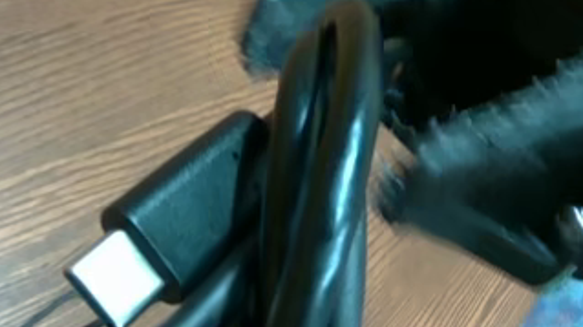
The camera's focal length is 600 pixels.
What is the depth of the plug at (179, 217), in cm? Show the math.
True span ≈ 1.7 cm
Endpoints: (148, 177), (215, 264)
Span in pixels = √((215 − 148)² + (264 − 177)²) = 110 px
Depth = focal length × true span / span in pixels = 600 × 1.7 / 110 = 9.3 cm
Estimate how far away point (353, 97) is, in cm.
7.9
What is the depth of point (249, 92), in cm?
65.4
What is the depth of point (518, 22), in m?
0.17
